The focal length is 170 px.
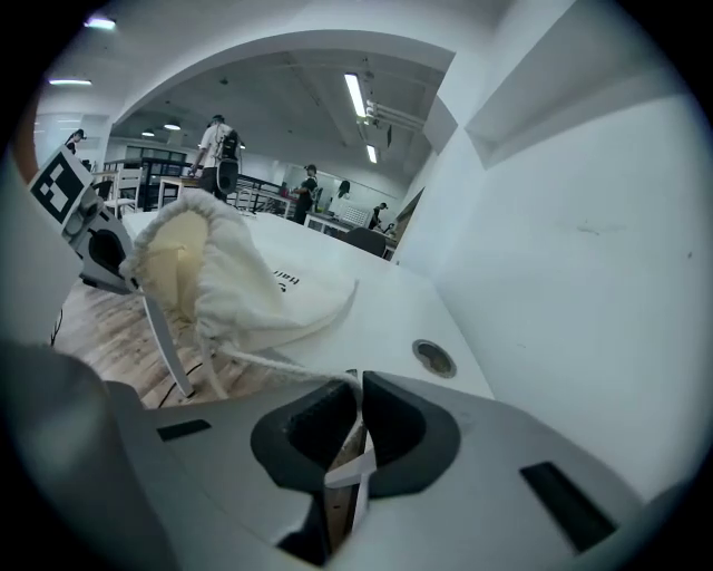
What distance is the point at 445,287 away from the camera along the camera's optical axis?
0.60 metres

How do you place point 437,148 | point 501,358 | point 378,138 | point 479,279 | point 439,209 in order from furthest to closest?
point 378,138
point 437,148
point 439,209
point 479,279
point 501,358

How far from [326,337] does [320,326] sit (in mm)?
17

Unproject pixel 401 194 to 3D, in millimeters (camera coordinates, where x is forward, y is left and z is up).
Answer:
(4672, -1329, 2815)

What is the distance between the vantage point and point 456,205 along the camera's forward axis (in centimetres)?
63.7

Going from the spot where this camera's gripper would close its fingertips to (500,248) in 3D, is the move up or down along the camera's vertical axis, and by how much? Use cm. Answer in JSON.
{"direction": "up", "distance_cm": 15.6}

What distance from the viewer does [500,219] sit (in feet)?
1.30

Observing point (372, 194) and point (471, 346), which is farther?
point (372, 194)

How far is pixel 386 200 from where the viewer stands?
477.3 cm

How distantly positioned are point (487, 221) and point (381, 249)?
1.22 meters

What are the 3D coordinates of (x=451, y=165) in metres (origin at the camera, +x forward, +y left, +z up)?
(0.586, -0.410, 0.531)

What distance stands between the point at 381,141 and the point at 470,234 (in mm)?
4729

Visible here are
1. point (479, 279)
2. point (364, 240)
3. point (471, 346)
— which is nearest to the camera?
point (471, 346)

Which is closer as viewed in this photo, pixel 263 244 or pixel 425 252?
pixel 263 244

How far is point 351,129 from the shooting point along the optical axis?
4.09m

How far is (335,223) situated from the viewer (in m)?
1.86

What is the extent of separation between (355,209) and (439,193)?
1.46 m

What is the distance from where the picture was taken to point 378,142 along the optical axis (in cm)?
369.5

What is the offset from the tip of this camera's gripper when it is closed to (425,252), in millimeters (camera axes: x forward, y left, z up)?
(621, -312, 209)

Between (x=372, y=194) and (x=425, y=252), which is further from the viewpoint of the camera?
(x=372, y=194)

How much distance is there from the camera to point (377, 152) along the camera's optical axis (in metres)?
4.30

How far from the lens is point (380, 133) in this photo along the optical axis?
3219mm

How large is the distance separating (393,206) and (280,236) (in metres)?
5.08

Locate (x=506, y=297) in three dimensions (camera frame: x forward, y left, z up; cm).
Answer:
(28.9, -31.4, -2.2)

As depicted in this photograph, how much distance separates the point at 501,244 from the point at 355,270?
403 mm

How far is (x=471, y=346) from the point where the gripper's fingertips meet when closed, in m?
0.36

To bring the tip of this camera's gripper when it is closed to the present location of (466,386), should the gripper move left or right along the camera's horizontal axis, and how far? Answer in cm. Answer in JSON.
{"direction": "right", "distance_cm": 16.6}
